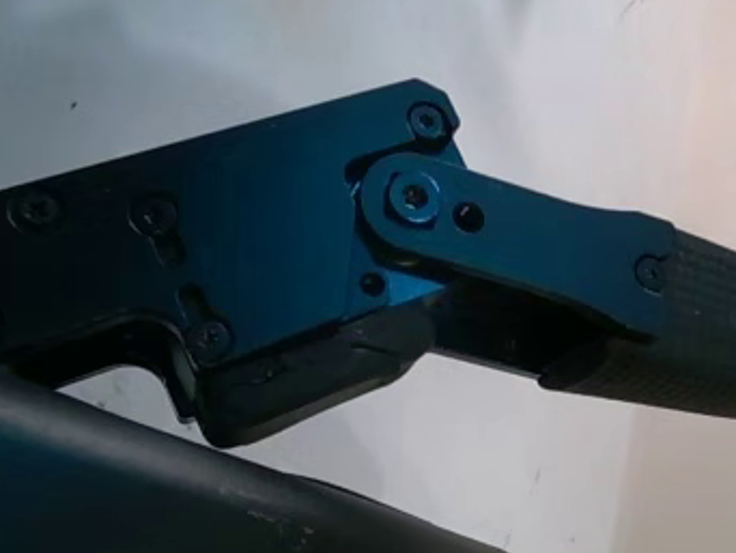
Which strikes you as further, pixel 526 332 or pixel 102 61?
pixel 102 61

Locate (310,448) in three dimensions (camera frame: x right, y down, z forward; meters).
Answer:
(-0.018, 0.055, 0.269)

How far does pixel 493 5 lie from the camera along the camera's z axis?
373 millimetres

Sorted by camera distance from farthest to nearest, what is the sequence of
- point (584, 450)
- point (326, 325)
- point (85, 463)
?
1. point (584, 450)
2. point (326, 325)
3. point (85, 463)

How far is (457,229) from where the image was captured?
86 mm

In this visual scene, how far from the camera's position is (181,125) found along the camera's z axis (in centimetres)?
22.2

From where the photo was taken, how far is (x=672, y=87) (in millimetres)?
643

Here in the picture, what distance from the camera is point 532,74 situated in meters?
0.41

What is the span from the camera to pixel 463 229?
3.43 inches

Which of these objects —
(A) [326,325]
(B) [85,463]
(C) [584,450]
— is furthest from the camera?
(C) [584,450]

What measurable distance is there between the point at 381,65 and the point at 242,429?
235 millimetres

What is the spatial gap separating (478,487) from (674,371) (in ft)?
0.97

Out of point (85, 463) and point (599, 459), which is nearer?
point (85, 463)

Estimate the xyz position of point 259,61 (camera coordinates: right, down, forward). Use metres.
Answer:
(-0.030, -0.060, 0.247)

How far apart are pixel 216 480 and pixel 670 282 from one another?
0.170ft

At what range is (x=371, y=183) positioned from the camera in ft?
0.28

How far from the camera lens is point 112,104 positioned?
205mm

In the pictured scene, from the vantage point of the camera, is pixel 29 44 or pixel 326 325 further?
pixel 29 44

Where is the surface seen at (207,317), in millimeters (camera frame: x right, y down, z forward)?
(-14, 4, 79)

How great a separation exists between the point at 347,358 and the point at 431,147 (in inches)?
0.98

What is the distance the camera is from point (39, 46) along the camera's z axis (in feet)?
0.62

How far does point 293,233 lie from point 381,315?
0.01 m
